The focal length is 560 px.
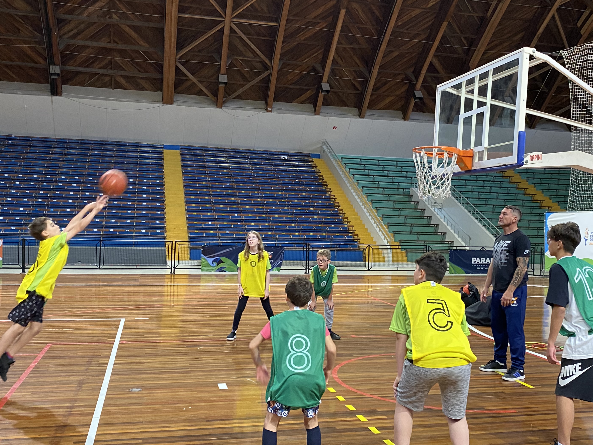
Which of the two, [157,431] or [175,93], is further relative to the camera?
[175,93]

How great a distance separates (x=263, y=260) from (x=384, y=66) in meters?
19.9

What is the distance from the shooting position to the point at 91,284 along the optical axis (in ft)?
49.1

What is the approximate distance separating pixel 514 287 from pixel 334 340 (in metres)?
3.07

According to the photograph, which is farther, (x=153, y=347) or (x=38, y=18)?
(x=38, y=18)

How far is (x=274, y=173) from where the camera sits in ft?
88.5

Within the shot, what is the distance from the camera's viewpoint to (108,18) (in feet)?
73.8

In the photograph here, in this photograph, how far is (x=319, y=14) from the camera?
75.1 ft

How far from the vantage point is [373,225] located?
2389 centimetres

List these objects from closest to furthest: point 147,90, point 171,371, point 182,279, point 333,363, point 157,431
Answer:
point 333,363
point 157,431
point 171,371
point 182,279
point 147,90

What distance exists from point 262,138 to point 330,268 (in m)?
20.6

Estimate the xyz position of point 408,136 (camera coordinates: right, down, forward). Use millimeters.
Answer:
(5696, -4325, 28464)

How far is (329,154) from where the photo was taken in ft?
91.6

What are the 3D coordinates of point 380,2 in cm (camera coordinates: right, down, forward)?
(341, -884, 2274)

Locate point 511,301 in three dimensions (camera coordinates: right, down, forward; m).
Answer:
(2.38, 0.87, 6.13)

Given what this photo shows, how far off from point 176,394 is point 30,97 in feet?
76.3

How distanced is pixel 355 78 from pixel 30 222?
15293mm

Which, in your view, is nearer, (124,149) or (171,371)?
(171,371)

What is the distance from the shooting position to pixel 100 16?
22348mm

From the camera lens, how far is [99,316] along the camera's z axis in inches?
399

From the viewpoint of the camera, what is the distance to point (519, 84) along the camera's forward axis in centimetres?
819

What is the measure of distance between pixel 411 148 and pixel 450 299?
25884mm

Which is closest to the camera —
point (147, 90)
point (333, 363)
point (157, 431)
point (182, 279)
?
point (333, 363)
